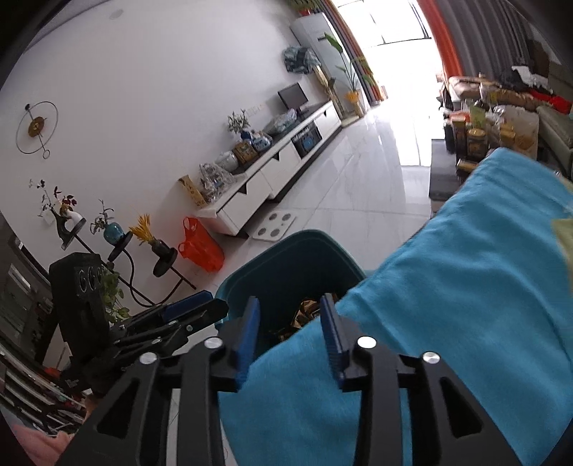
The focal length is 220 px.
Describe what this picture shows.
A tilted view of a home interior shows a black gripper above a blue cloth-covered surface, with an open bin beside it and a low cabinet and potted plants along a wall.
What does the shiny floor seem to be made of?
Glossy tiles
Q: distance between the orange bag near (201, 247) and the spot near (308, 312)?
1.20 meters
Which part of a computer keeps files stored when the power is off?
The storage drive
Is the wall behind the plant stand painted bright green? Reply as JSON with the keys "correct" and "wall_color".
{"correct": false, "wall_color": "white"}
